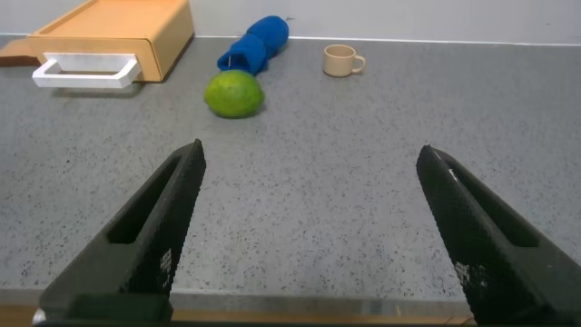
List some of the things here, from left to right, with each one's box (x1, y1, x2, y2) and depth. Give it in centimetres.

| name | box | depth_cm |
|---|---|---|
| orange box with handle | [28, 0, 193, 82] | 47.4 |
| green lime | [204, 70, 264, 118] | 40.2 |
| blue cloth | [217, 15, 289, 75] | 54.2 |
| beige cup | [323, 45, 366, 77] | 50.1 |

